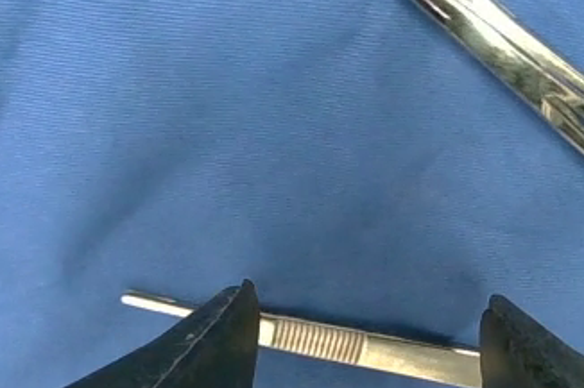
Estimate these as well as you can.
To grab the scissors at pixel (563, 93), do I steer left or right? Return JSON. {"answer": "right"}
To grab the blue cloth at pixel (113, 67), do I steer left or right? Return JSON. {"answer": "left"}
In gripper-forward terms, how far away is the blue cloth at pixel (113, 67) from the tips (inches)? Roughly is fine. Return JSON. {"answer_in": 1}
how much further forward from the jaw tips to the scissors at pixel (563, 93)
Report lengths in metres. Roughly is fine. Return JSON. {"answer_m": 0.02}
